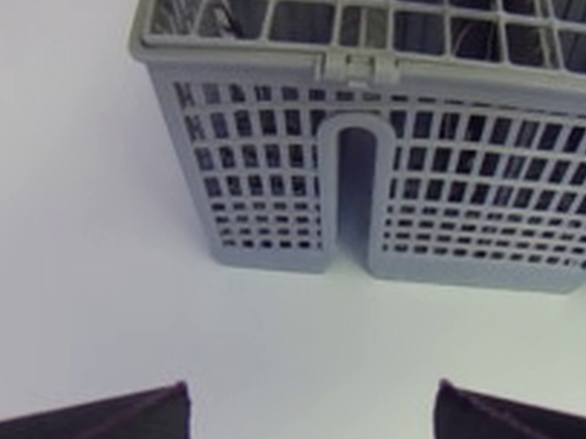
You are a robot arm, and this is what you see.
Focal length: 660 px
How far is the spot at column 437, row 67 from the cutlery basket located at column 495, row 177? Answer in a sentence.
The spot at column 437, row 67 and the cutlery basket located at column 495, row 177 sit about 4.9 centimetres from each other.
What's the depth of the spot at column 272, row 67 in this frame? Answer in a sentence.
Measured from the camera, the spot at column 272, row 67 is 15.5 centimetres away.
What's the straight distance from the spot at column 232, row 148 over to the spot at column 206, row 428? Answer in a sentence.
The estimated distance from the spot at column 206, row 428 to the spot at column 232, row 148 is 10.3 centimetres.
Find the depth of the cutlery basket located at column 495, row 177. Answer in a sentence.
Seen from the camera, the cutlery basket located at column 495, row 177 lies at a depth of 18.6 centimetres.
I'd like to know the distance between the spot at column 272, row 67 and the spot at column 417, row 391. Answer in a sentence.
The spot at column 417, row 391 lies at a distance from the spot at column 272, row 67 of about 13.4 centimetres.
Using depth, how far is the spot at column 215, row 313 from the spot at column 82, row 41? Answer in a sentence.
The distance from the spot at column 215, row 313 to the spot at column 82, row 41 is 17.9 centimetres.
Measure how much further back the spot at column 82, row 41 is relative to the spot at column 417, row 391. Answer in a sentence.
In this image, the spot at column 82, row 41 is behind the spot at column 417, row 391 by roughly 10.6 centimetres.
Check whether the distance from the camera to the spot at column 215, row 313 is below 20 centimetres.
Nope.
